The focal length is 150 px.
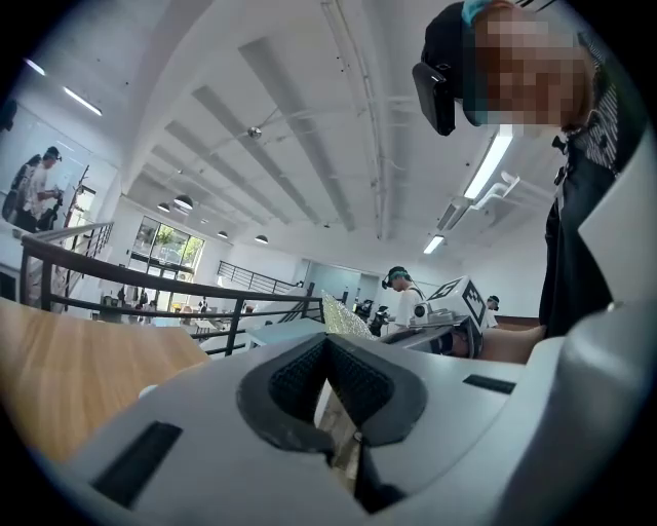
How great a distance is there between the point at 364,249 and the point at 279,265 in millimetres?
2670

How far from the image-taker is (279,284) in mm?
4723

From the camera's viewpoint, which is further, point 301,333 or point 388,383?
point 301,333

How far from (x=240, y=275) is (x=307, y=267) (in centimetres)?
219.7

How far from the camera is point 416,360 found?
0.06 meters

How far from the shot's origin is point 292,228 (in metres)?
4.78

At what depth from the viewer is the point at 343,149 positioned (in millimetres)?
2070

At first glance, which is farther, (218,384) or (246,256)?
(246,256)

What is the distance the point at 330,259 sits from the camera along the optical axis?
4645 mm

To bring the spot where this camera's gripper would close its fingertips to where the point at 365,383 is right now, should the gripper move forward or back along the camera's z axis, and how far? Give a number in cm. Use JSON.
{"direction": "back", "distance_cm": 4.7}

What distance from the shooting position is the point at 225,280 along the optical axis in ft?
15.08

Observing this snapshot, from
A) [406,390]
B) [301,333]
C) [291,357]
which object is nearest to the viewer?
[406,390]

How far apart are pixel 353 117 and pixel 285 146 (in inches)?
44.73

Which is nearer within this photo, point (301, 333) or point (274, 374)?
point (274, 374)

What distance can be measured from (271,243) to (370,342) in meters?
5.02

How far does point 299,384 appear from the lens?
2.80 inches

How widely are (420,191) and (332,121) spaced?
6.381 ft

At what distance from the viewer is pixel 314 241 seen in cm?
471.0

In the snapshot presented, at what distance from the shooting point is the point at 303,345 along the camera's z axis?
0.09 meters

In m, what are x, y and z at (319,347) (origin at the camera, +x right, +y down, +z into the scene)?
(-0.004, 0.056, 0.093)

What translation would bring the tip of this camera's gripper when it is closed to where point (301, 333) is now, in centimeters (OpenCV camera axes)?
(-24.4, 64.3, 130.4)

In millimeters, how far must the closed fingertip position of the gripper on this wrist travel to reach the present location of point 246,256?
5302

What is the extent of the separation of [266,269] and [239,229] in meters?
1.69

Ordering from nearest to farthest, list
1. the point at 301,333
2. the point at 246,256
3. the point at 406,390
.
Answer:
the point at 406,390 < the point at 301,333 < the point at 246,256

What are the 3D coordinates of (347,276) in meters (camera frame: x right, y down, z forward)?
(0.671, 0.479, 4.763)

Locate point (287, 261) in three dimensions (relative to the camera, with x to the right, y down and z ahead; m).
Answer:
(-1.182, 0.001, 4.770)

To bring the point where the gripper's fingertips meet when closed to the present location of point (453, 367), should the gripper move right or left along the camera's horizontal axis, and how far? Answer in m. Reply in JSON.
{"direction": "right", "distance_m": 0.049}
